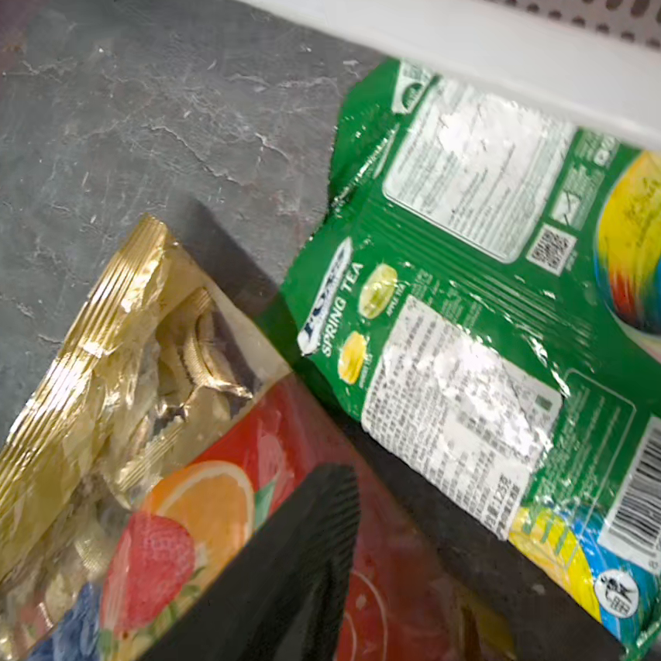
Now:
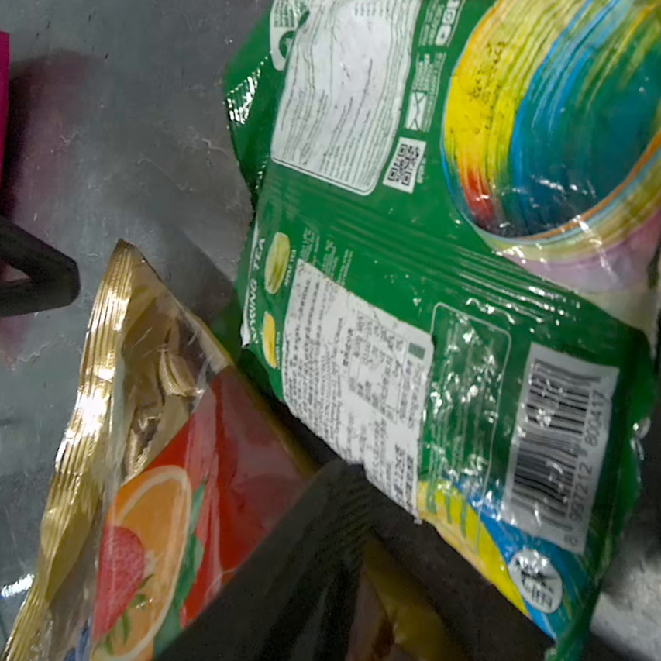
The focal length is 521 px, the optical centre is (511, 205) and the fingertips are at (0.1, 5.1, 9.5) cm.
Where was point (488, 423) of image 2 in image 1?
[602, 470]
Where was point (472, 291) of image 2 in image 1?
[605, 366]
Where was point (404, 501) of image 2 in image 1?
[494, 521]
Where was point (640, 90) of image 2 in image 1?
out of view
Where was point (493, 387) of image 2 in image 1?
[612, 443]
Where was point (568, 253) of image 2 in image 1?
out of view
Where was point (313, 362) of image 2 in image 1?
[415, 390]
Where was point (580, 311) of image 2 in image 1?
out of view
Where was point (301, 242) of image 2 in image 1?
[414, 280]
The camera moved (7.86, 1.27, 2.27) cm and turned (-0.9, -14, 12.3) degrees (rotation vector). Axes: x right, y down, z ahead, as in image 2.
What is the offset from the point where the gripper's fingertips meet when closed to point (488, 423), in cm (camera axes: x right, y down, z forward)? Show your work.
Match in image 1: (602, 470)
Lens distortion: small
With the camera's turn undone = (602, 470) rotated by (0.9, 14, -12.3) degrees = (800, 442)
Parallax in x = 800 - 488 = 312 px
Pixels from centre = 800 - 511 = 289 px
Depth = (focal length · move right - pixels from centre · move ahead) / parallax = (521 · 7.86 - 289 · 2.27) / 312 = (4095.06 - 656.03) / 312 = 3439.03 / 312 = 11.0 cm
Right of the camera ≈ -0.5 cm
Down from the camera ≈ 4.3 cm
From the fingertips = (right, down, depth) - fingertips = (-0.5, 4.3, 11.0) - (0.1, 5.1, 9.5) = (-0.6, -0.8, 1.5) cm
Would closing now pinch that exact spot? no
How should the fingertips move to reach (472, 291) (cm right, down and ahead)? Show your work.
Match in image 1: (605, 366)
Lens distortion: small
With the camera's turn undone = (605, 366) rotated by (0.9, 14, -12.3) degrees = (779, 331)
Parallax in x = 779 - 472 = 307 px
Pixels from centre = 779 - 511 = 268 px
Depth = (focal length · move right - pixels from centre · move ahead) / parallax = (521 · 7.86 - 268 · 2.27) / 307 = (4095.06 - 608.36) / 307 = 3486.7 / 307 = 11.4 cm
Right of the camera = (x - centre x) · depth / focal length = (472 - 511) · 11.4 / 521 = -0.9 cm
Down from the camera = (y - centre y) · depth / focal length = (291 - 205) · 11.4 / 521 = 1.9 cm
From the fingertips = (right, down, depth) - fingertips = (-0.9, 1.9, 11.4) - (0.1, 5.1, 9.5) = (-1.0, -3.2, 1.9) cm
Would closing now pinch that exact spot? no
